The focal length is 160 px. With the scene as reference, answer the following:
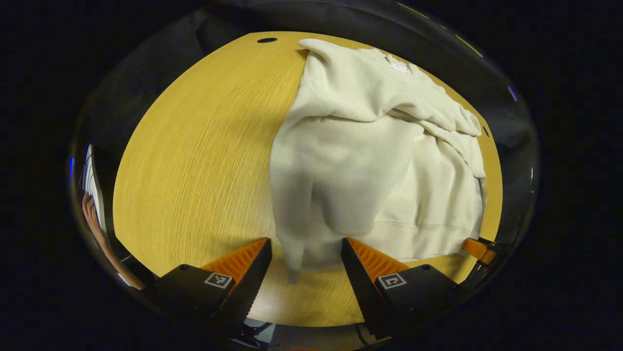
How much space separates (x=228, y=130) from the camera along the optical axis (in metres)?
0.143

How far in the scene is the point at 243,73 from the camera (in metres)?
0.150

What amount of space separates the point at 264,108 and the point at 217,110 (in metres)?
0.060

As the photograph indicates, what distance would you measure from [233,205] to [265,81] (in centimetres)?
16.8

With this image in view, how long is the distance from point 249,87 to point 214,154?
0.102 metres

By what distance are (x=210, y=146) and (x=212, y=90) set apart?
0.319 ft

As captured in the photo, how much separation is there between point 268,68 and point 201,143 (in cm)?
14.1

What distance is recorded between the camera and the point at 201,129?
14.1cm

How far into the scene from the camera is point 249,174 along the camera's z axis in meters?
0.142

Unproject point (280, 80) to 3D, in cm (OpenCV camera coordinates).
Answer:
(-3.7, -13.7, 15.2)

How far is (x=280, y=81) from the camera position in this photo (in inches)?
5.98

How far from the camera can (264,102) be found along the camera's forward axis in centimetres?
14.8

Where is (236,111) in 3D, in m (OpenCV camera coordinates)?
(-0.083, -0.085, 0.145)

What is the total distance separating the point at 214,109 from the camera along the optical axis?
0.143 m

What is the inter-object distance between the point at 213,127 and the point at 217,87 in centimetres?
7.4

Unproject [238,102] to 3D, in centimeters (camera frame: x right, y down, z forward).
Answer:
(-8.4, -10.1, 14.6)

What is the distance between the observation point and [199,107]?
0.467 feet

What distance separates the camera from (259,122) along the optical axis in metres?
0.147
